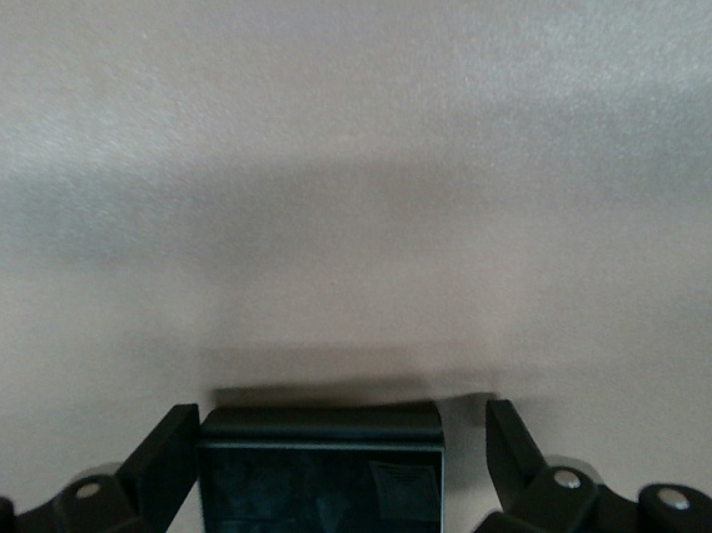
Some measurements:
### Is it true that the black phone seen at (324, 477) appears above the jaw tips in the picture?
No.

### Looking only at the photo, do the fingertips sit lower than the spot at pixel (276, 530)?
No.

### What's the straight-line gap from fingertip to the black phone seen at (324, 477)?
31 millimetres.

